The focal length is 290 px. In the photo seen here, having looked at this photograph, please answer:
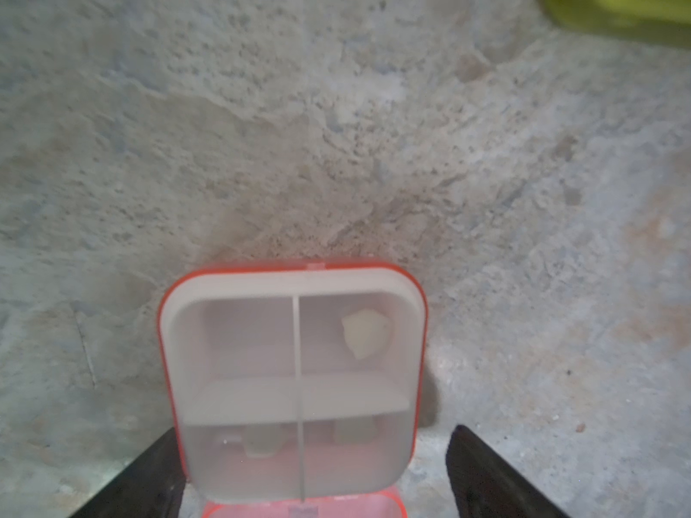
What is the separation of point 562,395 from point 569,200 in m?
0.061

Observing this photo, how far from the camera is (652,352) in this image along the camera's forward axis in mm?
105

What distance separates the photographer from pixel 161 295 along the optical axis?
0.074 meters

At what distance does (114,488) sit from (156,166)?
0.070 m

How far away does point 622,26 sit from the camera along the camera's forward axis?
7.4cm

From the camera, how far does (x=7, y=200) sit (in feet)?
0.208

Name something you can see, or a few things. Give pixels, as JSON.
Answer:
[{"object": "pink pillbox", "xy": [303, 511]}]

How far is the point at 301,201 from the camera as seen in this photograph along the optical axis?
0.247 feet

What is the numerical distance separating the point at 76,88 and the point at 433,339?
110 mm

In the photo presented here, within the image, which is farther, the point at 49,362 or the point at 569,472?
the point at 569,472

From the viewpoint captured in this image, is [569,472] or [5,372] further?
[569,472]

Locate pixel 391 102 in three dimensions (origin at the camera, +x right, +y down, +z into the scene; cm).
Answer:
(1.1, -3.6, 7.4)

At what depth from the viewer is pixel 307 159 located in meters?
0.073

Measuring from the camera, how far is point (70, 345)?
2.87 inches

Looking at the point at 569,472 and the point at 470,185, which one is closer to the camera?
the point at 470,185

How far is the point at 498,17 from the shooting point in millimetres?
74

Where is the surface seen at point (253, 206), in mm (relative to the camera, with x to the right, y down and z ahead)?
(-24, -12, 74)

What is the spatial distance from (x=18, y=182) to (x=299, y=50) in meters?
0.073
